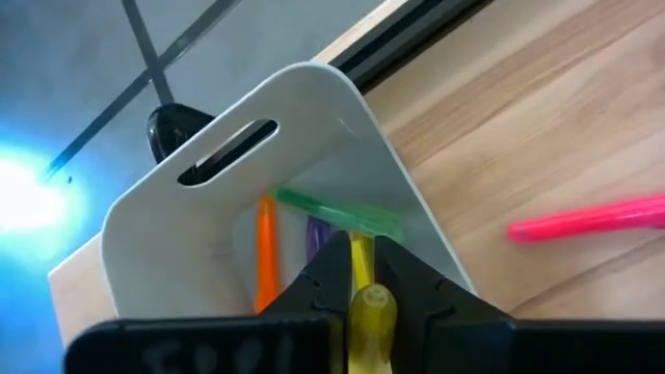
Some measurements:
**What is the true 3D distance from the point at x=502, y=272 to the point at x=483, y=237? Give it in inches. Return JSON.**
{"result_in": 0.7}

**How far back from the lens is the point at x=400, y=315? Give it in inches. Return JSON.**
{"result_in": 3.0}

**I'd like the distance from the camera to the point at x=360, y=189. Give it in inches. Return JSON.**
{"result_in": 7.3}

